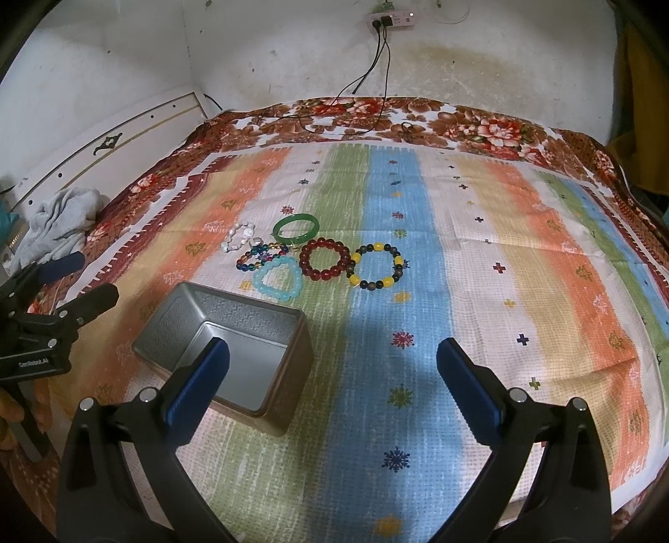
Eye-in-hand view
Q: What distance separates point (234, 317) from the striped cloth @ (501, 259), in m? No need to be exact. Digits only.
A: 0.36
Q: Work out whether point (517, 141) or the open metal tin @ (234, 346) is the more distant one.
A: point (517, 141)
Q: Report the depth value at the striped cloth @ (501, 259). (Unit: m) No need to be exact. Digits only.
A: 0.32
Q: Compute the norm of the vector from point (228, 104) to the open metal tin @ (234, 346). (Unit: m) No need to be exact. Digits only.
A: 1.30
